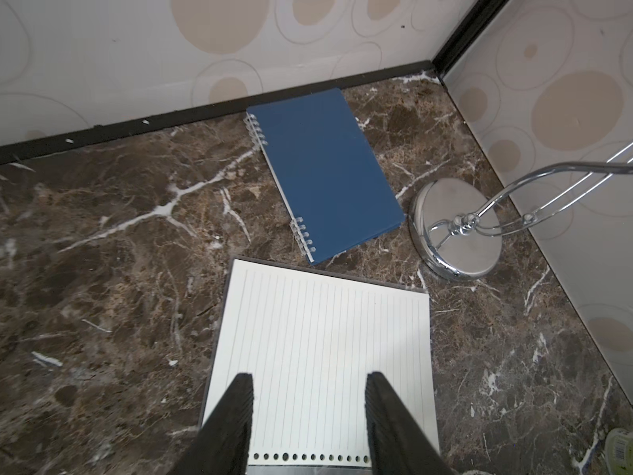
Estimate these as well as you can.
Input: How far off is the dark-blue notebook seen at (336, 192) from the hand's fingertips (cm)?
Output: 28.2
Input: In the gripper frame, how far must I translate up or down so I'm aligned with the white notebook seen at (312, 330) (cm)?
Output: down 13.9
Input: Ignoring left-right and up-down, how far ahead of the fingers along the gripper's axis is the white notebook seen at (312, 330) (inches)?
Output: 6.5
